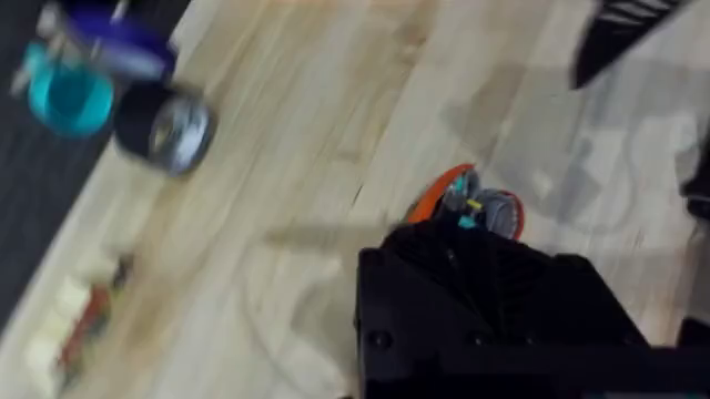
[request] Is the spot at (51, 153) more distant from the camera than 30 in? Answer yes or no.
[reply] yes
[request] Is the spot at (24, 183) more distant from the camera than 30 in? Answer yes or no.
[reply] yes
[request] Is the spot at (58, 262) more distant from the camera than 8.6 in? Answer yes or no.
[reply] yes
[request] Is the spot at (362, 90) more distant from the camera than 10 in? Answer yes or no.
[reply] yes
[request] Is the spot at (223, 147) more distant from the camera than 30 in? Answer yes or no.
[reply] no
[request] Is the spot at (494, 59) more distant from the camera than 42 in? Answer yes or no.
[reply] no
